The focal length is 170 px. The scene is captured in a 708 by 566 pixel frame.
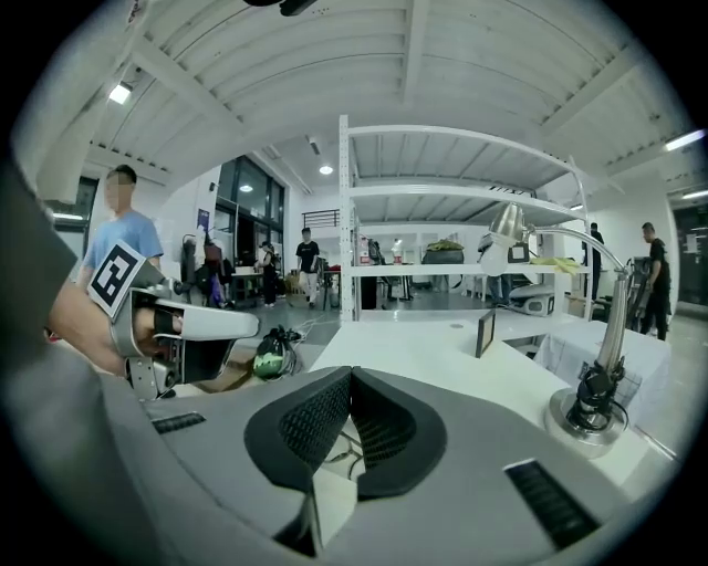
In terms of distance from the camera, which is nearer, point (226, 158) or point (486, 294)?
point (226, 158)

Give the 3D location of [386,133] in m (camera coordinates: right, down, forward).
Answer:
(0.189, -0.861, 0.767)

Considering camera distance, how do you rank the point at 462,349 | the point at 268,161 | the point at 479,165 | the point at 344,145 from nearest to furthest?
the point at 462,349 → the point at 344,145 → the point at 479,165 → the point at 268,161

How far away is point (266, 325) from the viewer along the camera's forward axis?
2183 mm

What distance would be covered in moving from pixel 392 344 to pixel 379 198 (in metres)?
0.79

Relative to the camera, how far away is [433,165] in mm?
1094

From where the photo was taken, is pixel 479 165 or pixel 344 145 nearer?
pixel 344 145

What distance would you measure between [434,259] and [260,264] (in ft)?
12.24

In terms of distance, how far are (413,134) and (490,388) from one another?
4.032ft

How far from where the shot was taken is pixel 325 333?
6.301ft

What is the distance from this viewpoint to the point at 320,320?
2457 mm

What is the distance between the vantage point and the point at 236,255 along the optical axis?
381.6cm

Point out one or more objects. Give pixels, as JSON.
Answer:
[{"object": "glasses", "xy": [350, 449]}]

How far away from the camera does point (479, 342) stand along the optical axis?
371 millimetres

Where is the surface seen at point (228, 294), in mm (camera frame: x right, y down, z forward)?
(-2725, 265, 3142)

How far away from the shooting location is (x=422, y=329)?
0.65 metres

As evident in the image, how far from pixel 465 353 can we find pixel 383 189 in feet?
2.58

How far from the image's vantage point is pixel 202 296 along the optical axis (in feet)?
8.29
